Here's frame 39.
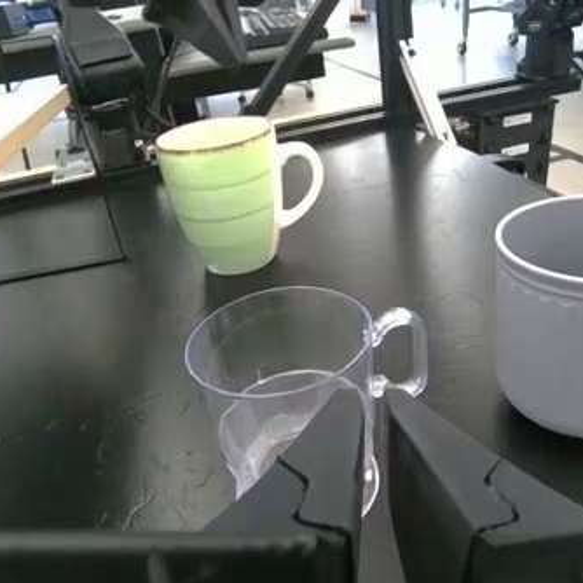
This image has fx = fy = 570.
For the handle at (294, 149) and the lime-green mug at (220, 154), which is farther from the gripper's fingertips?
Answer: handle
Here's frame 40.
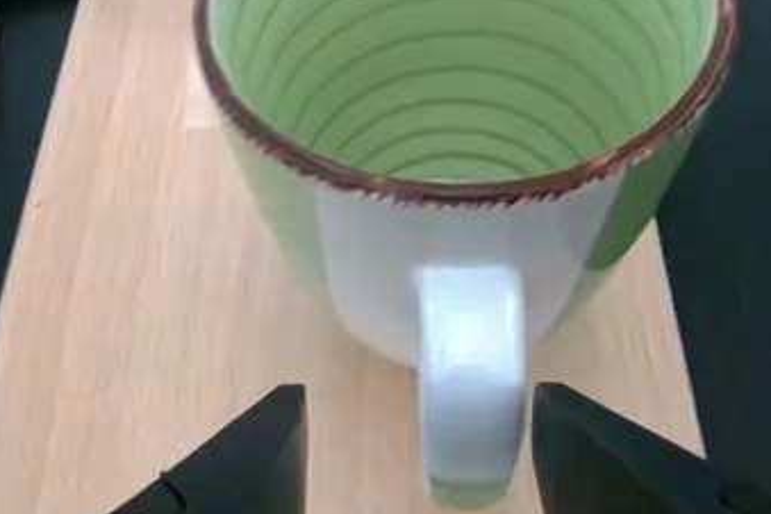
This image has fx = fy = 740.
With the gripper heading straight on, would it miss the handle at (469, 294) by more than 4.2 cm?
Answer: no
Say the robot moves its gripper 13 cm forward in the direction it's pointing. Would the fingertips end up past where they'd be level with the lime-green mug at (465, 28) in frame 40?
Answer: yes
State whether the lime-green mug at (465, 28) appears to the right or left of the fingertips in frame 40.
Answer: right
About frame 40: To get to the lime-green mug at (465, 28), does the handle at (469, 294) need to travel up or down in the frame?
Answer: up
